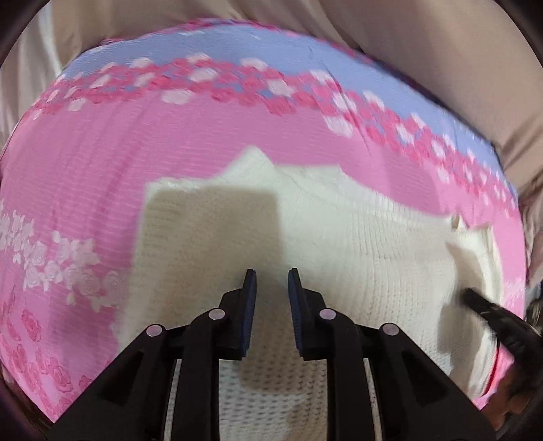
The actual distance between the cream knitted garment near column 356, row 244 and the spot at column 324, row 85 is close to 9.3 inches.
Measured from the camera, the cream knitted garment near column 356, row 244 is 6.3 inches away.
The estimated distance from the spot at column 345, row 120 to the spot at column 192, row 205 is 8.2 inches.
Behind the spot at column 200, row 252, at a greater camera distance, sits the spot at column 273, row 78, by 4.0 inches.
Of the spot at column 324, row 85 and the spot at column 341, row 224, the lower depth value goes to the spot at column 341, row 224.
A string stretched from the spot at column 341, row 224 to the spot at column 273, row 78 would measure 8.6 inches.
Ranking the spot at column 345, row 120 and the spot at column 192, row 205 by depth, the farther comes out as the spot at column 345, row 120.
